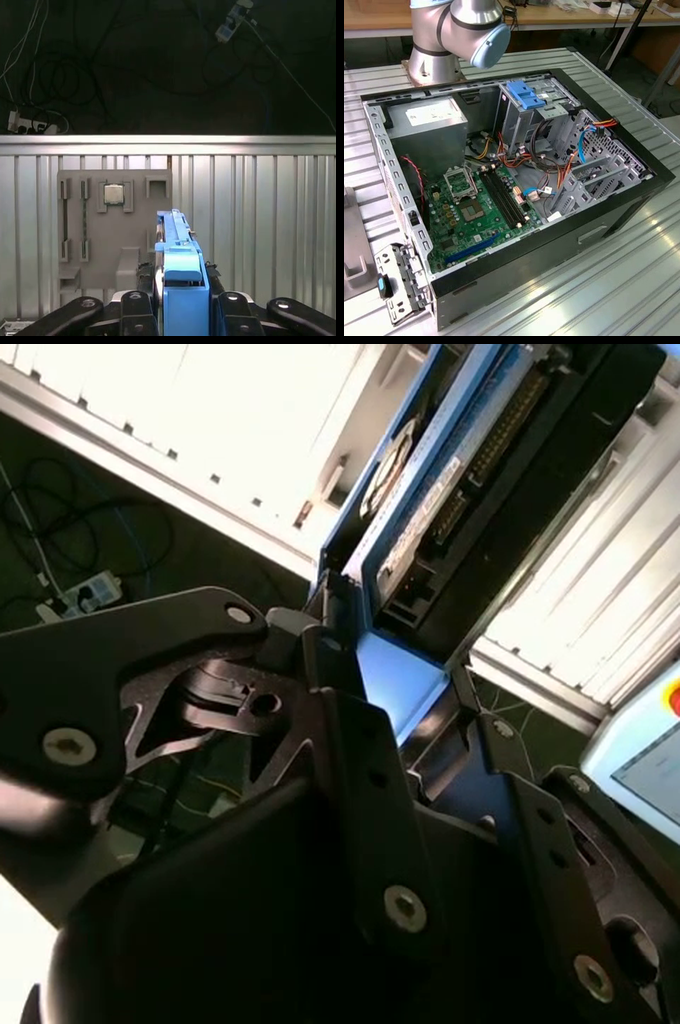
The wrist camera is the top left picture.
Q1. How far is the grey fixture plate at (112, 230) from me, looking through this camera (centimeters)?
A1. The scene depth at the grey fixture plate at (112, 230) is 49.2 cm.

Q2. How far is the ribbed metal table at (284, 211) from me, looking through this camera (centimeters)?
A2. The scene depth at the ribbed metal table at (284, 211) is 52.8 cm.

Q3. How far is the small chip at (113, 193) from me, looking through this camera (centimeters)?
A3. The scene depth at the small chip at (113, 193) is 48.2 cm.

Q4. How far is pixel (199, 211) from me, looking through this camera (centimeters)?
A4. The scene depth at pixel (199, 211) is 51.5 cm.

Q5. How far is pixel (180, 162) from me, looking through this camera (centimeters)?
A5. The scene depth at pixel (180, 162) is 51.2 cm.

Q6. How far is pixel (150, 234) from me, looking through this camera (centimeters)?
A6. The scene depth at pixel (150, 234) is 49.6 cm.

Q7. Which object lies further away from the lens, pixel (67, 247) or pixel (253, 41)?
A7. From the camera's viewpoint, the farther of pixel (67, 247) and pixel (253, 41) is pixel (253, 41).

